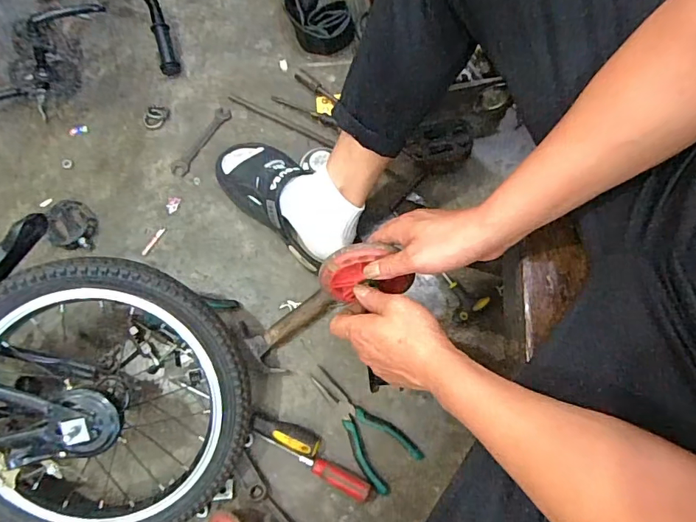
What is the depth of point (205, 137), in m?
0.81
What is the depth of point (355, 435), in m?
0.67
